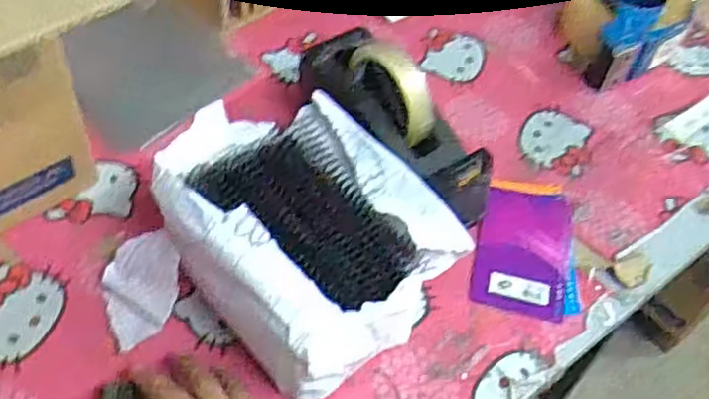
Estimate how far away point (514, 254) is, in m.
0.630
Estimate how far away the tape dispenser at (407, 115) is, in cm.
64.6
